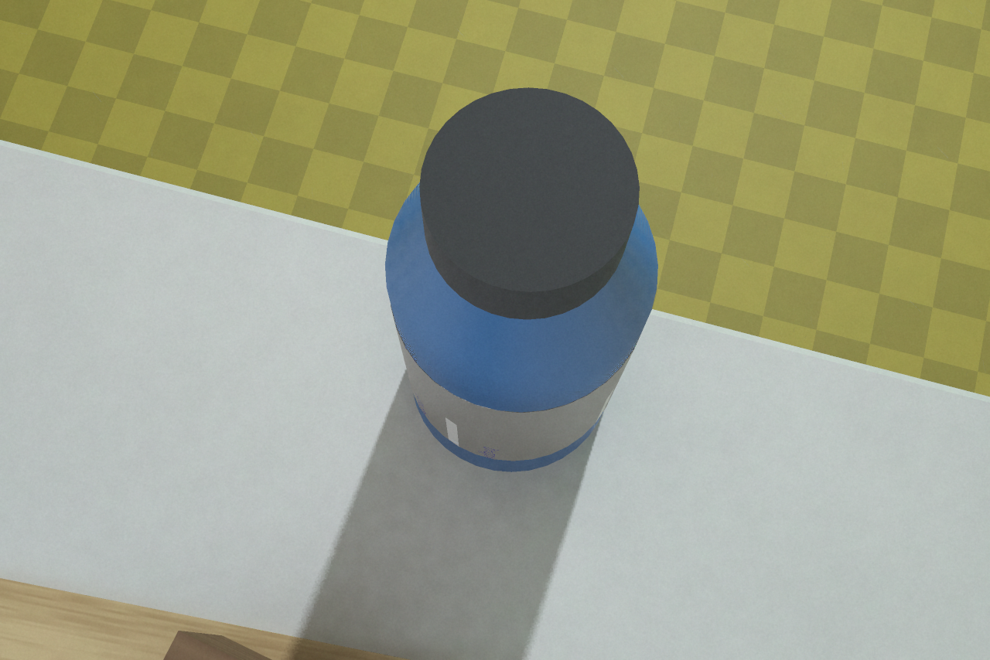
Please tell me whether pixel (636, 222) or the bottle at (520, 277) is farther from the camera.
Pixel (636, 222)

how far away is pixel (426, 198) from the camera in this shot
About 15.9 centimeters

Compared with pixel (378, 267), is pixel (642, 232) farther from the camera? Write 1 for yes and 0 for no.
0

For this image, determine the depth of pixel (565, 426).
About 21.7 centimeters

Is pixel (847, 431) nearer than 12 centimeters to the camera or not? Write 1 for yes and 0 for no.
0

What is the depth value of pixel (297, 61)?
About 108.1 centimeters

What is the direct line distance between pixel (642, 232) and the bottle at (520, 277)?
About 3.6 centimeters

